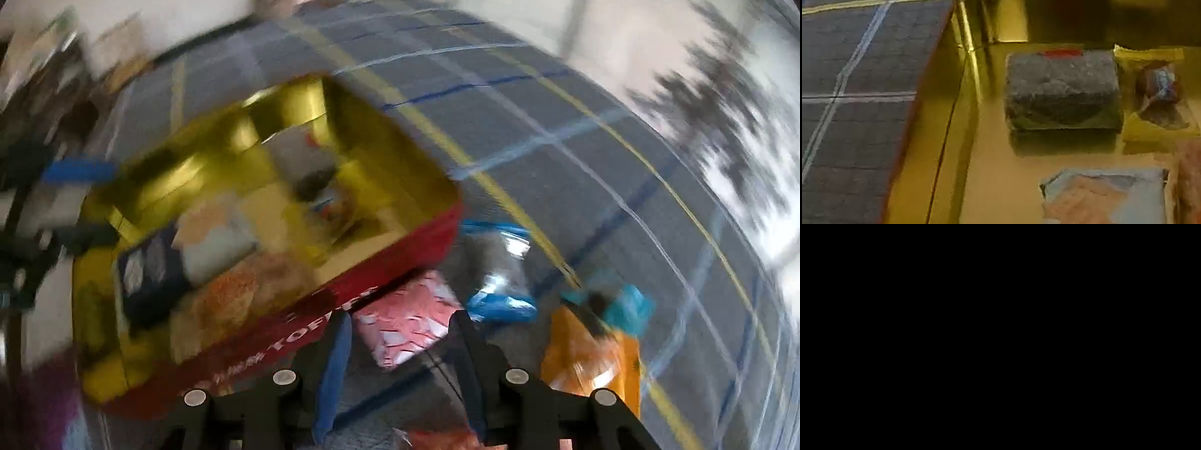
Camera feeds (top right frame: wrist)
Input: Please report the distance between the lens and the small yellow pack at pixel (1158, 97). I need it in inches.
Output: Depth: 8.4 in.
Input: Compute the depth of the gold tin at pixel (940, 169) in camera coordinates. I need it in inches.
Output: The depth is 8.4 in.
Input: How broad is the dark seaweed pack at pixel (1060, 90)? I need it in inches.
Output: Roughly 2.2 in.
